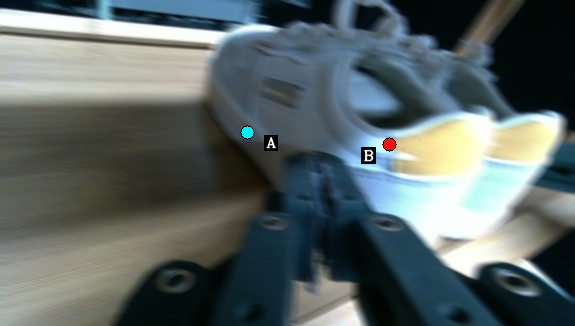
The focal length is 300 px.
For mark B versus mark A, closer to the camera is mark B.
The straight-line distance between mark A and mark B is seven centimetres.
